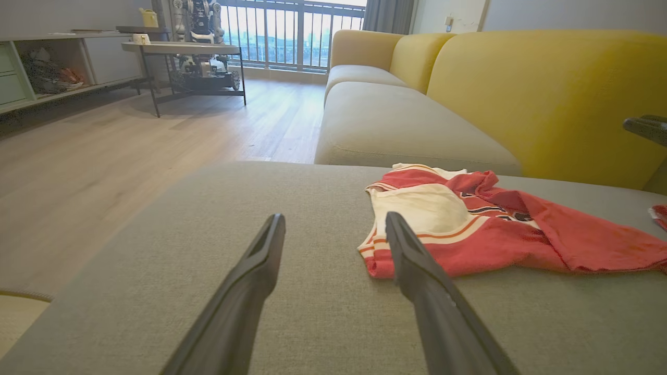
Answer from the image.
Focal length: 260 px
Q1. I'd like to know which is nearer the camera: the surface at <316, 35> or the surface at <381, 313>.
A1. The surface at <381, 313>

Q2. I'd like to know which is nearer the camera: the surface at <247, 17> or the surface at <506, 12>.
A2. The surface at <506, 12>

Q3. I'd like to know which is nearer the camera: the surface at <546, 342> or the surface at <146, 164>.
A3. The surface at <546, 342>

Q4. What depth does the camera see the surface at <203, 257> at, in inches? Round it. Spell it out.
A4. Ten inches

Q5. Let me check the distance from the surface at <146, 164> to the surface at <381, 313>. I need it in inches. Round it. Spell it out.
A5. Fifty-five inches

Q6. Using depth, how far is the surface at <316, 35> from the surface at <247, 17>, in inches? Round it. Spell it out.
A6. Thirty-seven inches

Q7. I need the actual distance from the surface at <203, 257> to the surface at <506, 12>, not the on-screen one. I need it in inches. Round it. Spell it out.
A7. Seventy-three inches

